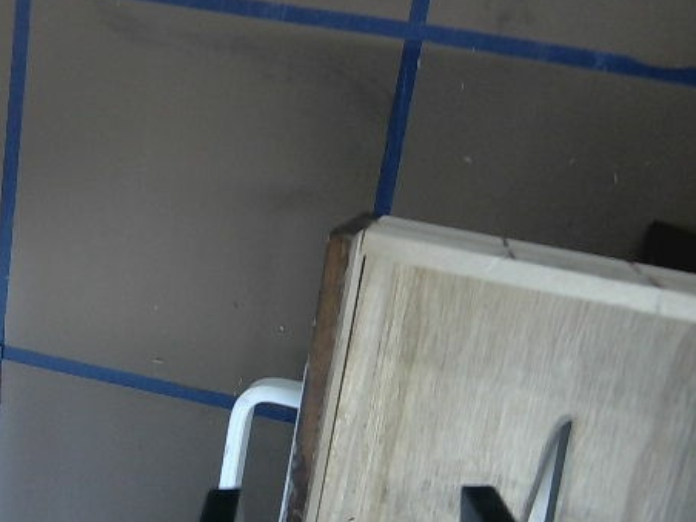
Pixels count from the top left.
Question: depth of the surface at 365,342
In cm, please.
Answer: About 29.1 cm.

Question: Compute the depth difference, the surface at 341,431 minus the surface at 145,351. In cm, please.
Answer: About -16.9 cm.

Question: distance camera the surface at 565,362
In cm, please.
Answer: About 31.8 cm.

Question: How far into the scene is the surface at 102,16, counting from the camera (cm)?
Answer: About 42.7 cm.

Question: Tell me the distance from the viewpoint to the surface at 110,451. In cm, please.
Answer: About 47.6 cm.

